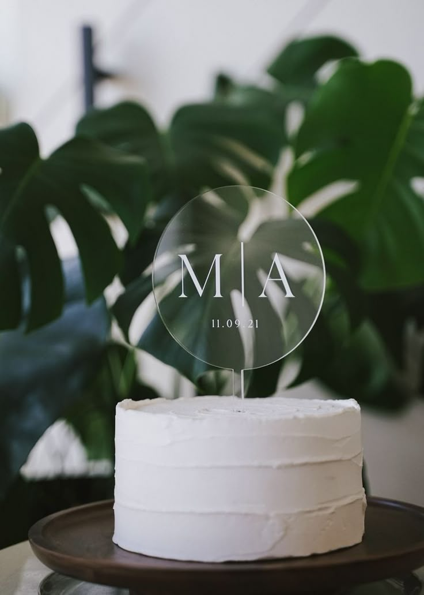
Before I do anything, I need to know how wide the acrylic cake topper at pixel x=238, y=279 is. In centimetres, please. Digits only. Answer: 12.8
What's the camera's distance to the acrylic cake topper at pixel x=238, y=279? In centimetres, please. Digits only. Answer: 84.6
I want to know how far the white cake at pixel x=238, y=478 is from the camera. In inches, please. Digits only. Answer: 30.4
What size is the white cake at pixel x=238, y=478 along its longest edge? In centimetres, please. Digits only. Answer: 17.0
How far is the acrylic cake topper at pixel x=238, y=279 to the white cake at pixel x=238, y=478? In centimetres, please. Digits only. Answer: 15.5
